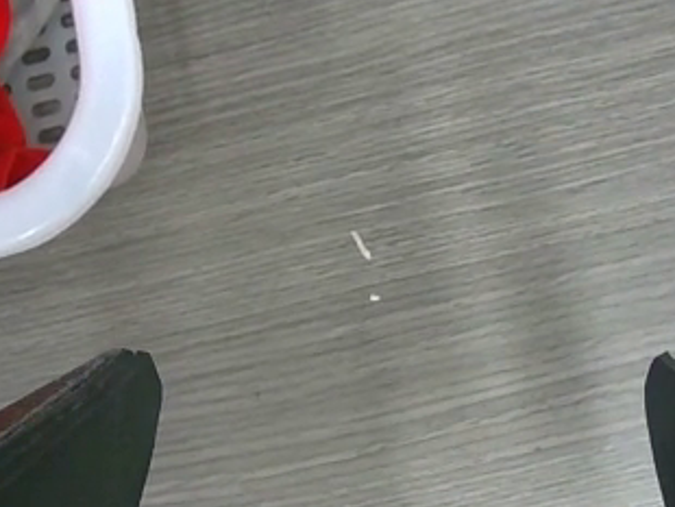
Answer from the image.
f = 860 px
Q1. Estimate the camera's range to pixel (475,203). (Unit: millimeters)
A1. 276 mm.

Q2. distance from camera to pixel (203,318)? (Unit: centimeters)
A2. 28.9 cm.

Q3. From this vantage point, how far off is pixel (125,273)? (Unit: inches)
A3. 11.6 in.

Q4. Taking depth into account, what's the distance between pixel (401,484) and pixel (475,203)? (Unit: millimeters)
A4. 93 mm.

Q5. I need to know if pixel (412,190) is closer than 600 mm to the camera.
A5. Yes.

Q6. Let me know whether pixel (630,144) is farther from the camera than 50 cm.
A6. No.

